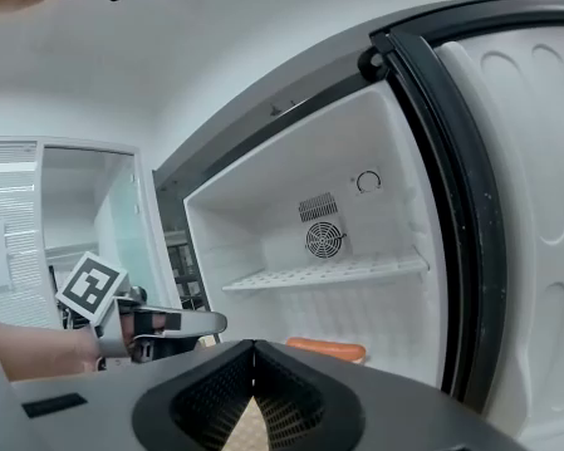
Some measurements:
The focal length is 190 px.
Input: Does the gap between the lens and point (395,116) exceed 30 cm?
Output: No
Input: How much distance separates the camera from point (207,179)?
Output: About 28.5 cm
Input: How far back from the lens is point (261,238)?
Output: About 48.3 cm
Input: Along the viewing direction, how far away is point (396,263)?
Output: About 23.5 cm
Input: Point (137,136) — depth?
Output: About 145.3 cm
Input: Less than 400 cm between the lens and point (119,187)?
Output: Yes
